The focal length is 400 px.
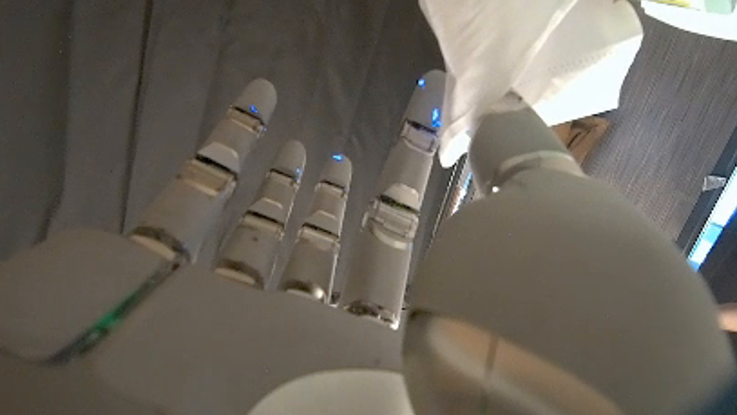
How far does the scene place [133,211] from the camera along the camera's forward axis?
64.0cm

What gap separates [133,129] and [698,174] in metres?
2.212

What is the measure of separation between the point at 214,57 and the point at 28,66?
0.232 m

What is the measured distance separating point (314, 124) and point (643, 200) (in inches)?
69.82

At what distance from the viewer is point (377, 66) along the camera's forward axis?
81.9 centimetres

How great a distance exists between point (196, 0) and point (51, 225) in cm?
36.6

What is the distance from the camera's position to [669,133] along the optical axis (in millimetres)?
1808

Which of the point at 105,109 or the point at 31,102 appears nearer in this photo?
the point at 31,102

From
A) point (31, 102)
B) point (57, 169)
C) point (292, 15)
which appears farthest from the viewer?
point (292, 15)

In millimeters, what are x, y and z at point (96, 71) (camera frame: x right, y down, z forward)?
(-370, -171, 542)

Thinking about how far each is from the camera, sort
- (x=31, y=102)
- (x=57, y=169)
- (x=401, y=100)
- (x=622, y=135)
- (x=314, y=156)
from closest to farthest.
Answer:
(x=31, y=102) → (x=57, y=169) → (x=314, y=156) → (x=401, y=100) → (x=622, y=135)

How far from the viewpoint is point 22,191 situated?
0.543m

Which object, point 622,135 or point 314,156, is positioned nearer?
point 314,156

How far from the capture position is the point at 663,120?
5.898ft

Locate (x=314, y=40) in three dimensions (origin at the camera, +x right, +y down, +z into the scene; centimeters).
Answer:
(-9.7, -27.6, 71.5)

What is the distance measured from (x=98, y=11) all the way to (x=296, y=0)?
0.289 meters

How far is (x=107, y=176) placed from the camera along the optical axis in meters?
0.599

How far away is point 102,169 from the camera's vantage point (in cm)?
59.1

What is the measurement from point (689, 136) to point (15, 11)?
227.1 cm

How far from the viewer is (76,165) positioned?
0.570m

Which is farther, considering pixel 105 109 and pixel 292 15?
pixel 292 15

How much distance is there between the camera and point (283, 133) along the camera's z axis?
0.747 meters

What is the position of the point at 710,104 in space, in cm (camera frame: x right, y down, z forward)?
(148.2, -41.5, 176.4)
